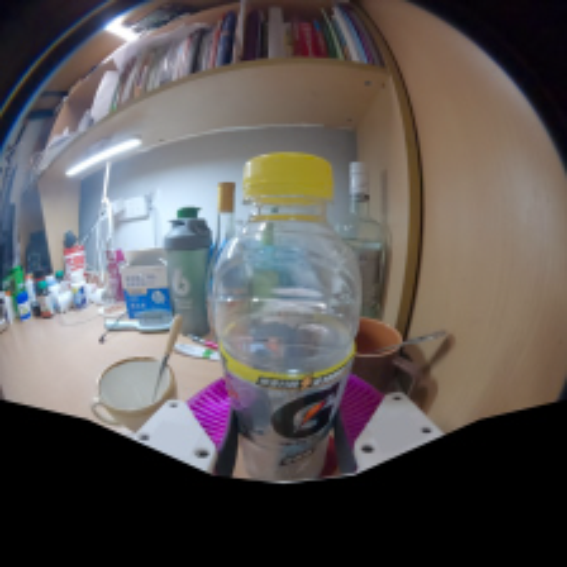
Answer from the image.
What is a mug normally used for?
A mug is normally used for drinking hot drinks such as tea or coffee.
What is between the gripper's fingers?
A clear plastic drink bottle is between the gripper's fingers.
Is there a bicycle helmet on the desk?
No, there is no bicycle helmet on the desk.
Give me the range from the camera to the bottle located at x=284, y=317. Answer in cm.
approx. 6.8 centimeters
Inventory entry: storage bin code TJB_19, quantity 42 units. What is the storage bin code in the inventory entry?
The storage bin code is TJB_19.
